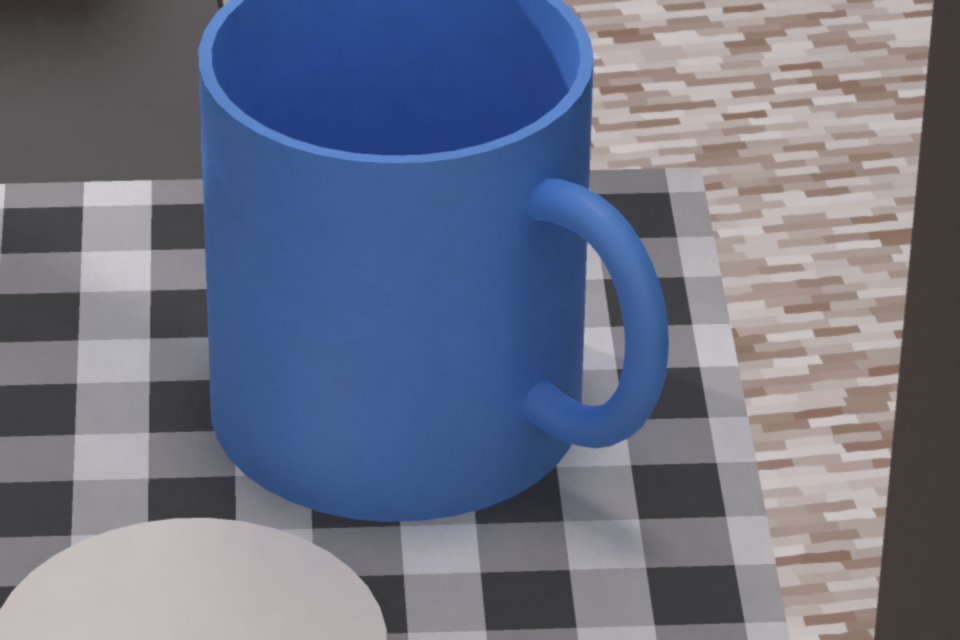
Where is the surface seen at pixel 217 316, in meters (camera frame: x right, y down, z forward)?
(-0.062, -0.001, 0.935)

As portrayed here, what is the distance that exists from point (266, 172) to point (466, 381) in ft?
0.23

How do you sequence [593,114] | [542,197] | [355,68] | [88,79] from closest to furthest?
[542,197] → [355,68] → [88,79] → [593,114]

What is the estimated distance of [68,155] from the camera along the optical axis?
1.06 meters

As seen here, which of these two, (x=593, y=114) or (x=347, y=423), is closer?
(x=347, y=423)

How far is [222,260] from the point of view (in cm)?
92.1

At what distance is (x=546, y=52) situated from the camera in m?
0.94

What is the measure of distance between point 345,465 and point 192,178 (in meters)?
0.15

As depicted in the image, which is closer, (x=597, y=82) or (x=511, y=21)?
(x=511, y=21)

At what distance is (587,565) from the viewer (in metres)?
0.92

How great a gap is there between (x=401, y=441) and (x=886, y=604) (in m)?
0.96

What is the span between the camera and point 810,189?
8.042 ft

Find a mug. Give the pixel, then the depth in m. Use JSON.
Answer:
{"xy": [409, 265], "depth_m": 0.893}

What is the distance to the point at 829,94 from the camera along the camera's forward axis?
253.9 cm

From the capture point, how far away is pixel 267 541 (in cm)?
92.3

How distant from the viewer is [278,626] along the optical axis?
89.9 cm

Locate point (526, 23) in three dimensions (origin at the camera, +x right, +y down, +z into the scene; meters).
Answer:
(0.011, -0.071, 0.943)

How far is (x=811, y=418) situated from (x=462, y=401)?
4.456 ft
